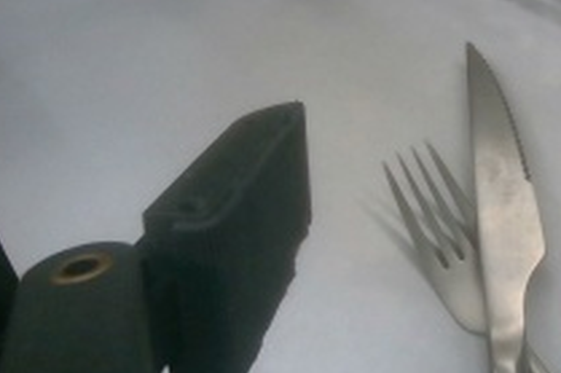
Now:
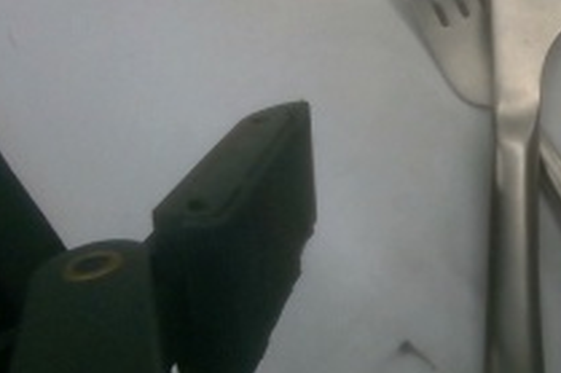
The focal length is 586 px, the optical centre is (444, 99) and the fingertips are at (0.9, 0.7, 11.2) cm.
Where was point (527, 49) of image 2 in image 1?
[511, 283]
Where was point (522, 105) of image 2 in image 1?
[511, 330]
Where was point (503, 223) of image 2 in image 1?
out of view
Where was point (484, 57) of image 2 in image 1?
[478, 292]
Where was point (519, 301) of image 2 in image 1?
out of view
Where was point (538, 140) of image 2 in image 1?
[527, 359]
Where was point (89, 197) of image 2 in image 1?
out of view
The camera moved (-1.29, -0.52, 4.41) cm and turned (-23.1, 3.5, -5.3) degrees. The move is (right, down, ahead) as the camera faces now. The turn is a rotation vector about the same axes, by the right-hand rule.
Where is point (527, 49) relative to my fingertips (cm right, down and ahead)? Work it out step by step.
Match in image 1: (511, 283)
Lens distortion: small
Corrected for the turn = (511, 283) rotated by (23.1, -3.5, 5.3) degrees = (467, 44)
Shift in x = 467 − 527 = -60 px
Pixels from centre = 467 − 444 = 23 px
Depth = (focal length × move right − pixels from centre × move ahead) ÷ shift = (586 × (-1.29) − 23 × 4.41) ÷ (-60) = (-755.94 − 101.43) ÷ (-60) = -857.37 ÷ (-60) = 14.3 cm
Right of the camera = (x − centre x) × depth ÷ focal length = (527 − 444) × 14.3 ÷ 586 = 2.0 cm
Down from the camera = (y − centre y) × depth ÷ focal length = (49 − 99) × 14.3 ÷ 586 = -1.2 cm
From the fingertips = (right, down, depth) − fingertips = (2.0, -1.2, 14.3) − (0.9, 0.7, 11.2) = (1.1, -1.9, 3.1) cm
Between the fingers? no
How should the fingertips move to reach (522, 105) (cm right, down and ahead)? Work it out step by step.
Match in image 1: (511, 330)
Lens distortion: small
Corrected for the turn = (511, 330) rotated by (23.1, -3.5, 5.3) degrees = (462, 86)
Shift in x = 462 − 522 = -60 px
Pixels from centre = 462 − 444 = 18 px
Depth = (focal length × move right − pixels from centre × move ahead) ÷ shift = (586 × (-1.29) − 18 × 4.41) ÷ (-60) = (-755.94 − 79.38) ÷ (-60) = -835.32 ÷ (-60) = 13.9 cm
Right of the camera = (x − centre x) × depth ÷ focal length = (522 − 444) × 13.9 ÷ 586 = 1.9 cm
Down from the camera = (y − centre y) × depth ÷ focal length = (105 − 99) × 13.9 ÷ 586 = 0.1 cm
From the fingertips = (right, down, depth) − fingertips = (1.9, 0.1, 13.9) − (0.9, 0.7, 11.2) = (1.0, -0.6, 2.7) cm
Between the fingers? no
